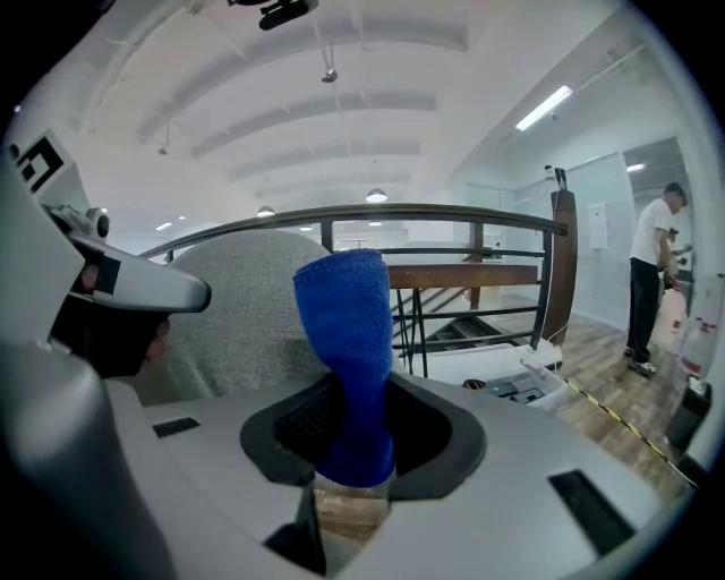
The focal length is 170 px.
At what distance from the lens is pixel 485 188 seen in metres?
2.917

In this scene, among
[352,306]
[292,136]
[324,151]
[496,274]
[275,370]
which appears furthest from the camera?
[324,151]

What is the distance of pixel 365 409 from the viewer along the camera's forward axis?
0.301 feet

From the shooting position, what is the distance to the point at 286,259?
0.163m

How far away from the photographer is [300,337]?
0.156 meters

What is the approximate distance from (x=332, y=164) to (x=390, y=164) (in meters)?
1.600

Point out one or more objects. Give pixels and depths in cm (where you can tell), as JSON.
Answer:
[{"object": "blue cloth", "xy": [343, 341], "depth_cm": 8.7}, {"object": "distant person", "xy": [651, 278]}]

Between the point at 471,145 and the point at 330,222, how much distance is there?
90.58 inches

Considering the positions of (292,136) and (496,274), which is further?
(292,136)

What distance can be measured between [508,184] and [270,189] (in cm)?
661.6

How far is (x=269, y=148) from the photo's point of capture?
311.9cm

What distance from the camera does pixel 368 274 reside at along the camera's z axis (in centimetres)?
9.0

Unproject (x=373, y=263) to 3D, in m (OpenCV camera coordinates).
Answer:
(0.005, -0.015, 0.092)

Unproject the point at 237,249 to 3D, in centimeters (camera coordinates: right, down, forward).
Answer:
(-14.9, -4.9, 17.3)

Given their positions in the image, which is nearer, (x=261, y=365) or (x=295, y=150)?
(x=261, y=365)

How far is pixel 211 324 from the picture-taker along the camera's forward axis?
15.9 centimetres

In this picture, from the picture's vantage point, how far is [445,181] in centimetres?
281.0

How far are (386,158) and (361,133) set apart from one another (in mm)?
1075
